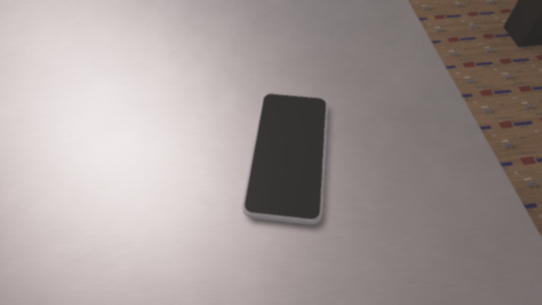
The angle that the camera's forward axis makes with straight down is 35°.
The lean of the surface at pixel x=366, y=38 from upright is 90°.
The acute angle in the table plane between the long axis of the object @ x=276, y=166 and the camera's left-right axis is 83°.
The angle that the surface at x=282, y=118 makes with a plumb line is 90°.
